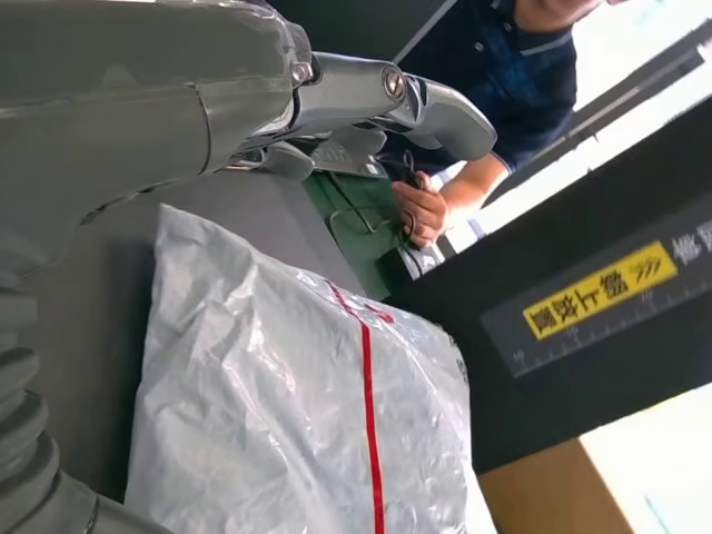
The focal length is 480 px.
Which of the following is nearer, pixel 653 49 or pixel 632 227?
pixel 632 227

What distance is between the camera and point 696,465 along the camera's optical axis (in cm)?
231.4

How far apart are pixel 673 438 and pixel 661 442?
5.9cm

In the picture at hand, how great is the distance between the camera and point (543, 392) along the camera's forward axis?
32.8cm

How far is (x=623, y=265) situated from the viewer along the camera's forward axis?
297 millimetres

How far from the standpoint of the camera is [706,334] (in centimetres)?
27.8

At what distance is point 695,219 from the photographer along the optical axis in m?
0.276

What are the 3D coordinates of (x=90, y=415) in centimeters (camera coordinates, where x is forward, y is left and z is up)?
(19.1, 10.5, -5.9)

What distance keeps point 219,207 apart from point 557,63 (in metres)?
0.994

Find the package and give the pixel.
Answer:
[282,411]

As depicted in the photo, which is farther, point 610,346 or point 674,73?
point 674,73

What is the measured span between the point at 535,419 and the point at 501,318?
2.95 inches

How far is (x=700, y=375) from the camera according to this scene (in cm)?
28.1

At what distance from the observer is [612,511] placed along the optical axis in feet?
1.381

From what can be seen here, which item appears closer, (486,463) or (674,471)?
(486,463)

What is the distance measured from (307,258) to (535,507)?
0.325m

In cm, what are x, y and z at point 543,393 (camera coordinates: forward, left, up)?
(32.8, -13.0, -8.8)

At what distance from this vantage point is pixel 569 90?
1078 millimetres
